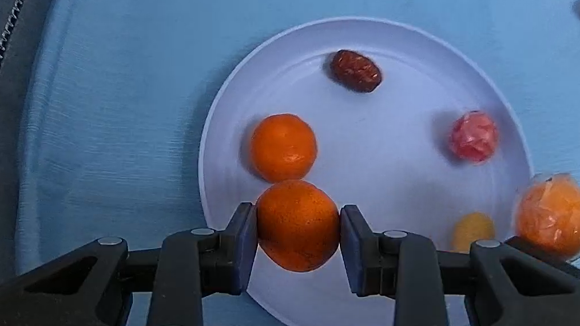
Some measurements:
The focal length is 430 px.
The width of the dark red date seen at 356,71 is 0.9 inches.
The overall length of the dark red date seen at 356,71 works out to 1.3 inches.
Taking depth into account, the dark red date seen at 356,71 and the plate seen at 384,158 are 2.2 inches apart.
